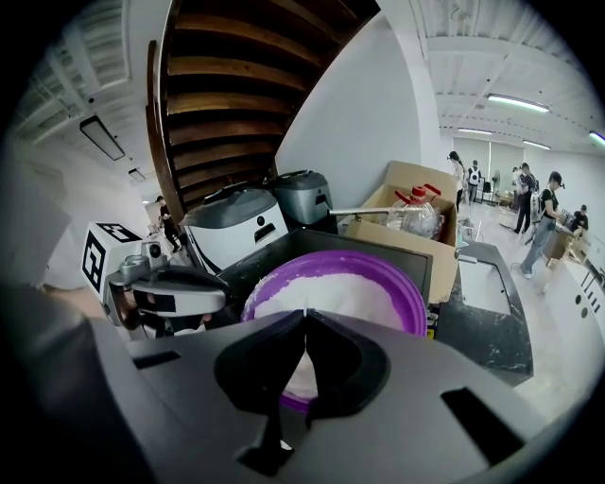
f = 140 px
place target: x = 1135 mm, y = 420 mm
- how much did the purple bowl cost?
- can't tell from the photo
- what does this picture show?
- a wide fisheye view of a gripper over a purple container of white material, with appliances, an open cardboard box and a wooden staircase behind it.
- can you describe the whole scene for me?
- a gripper is pointing at a round purple container with white stuff inside, sitting in front of a couple of grey and white appliances and an open cardboard box. a wooden staircase rises behind them against a white wall. on the right, several people are standing around in a bright white room.
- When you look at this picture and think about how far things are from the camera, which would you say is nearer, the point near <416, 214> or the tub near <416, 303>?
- The tub is nearer.
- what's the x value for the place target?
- the x value is 1135 mm.
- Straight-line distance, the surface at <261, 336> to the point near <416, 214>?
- approx 0.726 m
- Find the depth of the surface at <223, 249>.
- Close to 0.634 m.
